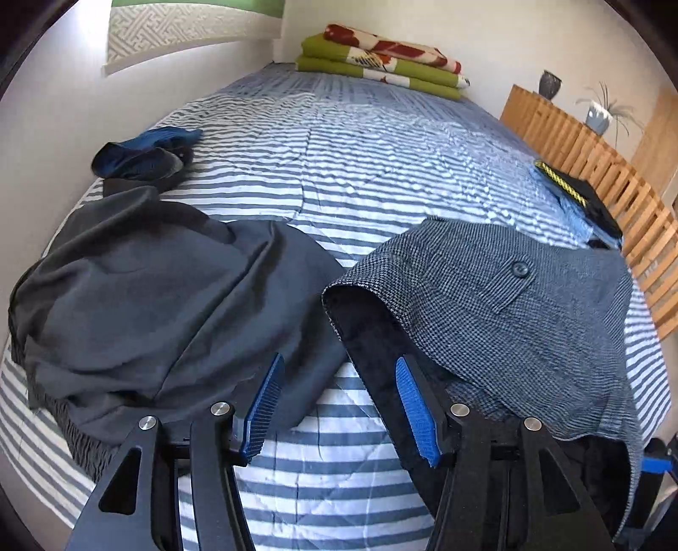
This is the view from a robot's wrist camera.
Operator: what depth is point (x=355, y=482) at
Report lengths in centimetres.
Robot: That's 15.2 centimetres.
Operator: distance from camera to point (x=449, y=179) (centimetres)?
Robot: Point (x=449, y=179) sits about 39.9 centimetres away.
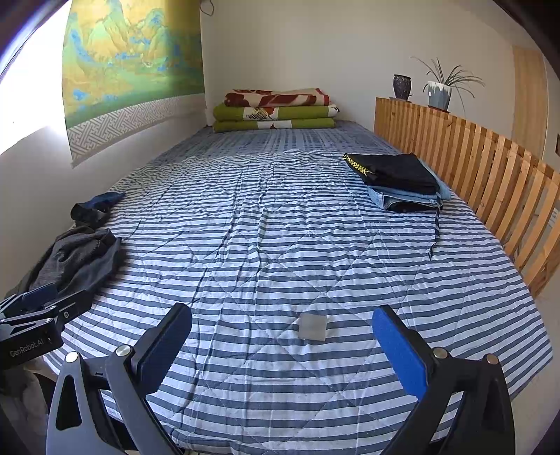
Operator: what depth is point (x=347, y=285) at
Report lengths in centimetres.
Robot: That's 30.8 centimetres.
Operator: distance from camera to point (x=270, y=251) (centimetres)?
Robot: Point (x=270, y=251) sits about 38.0 centimetres away.
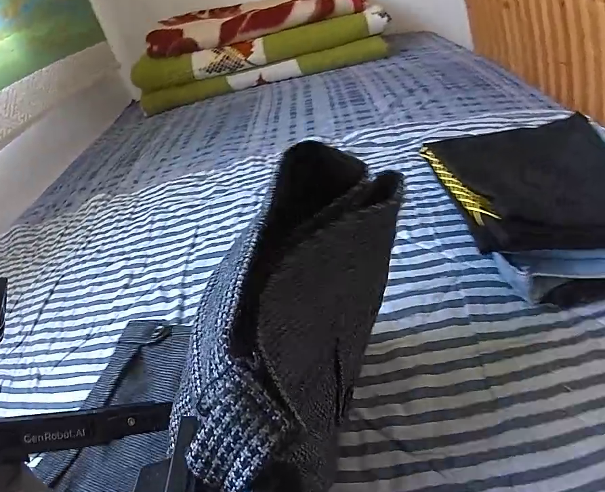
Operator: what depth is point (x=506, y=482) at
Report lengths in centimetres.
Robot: That's 22.6 centimetres.
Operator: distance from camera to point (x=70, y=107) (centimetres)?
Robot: Point (x=70, y=107) sits about 125.8 centimetres away.
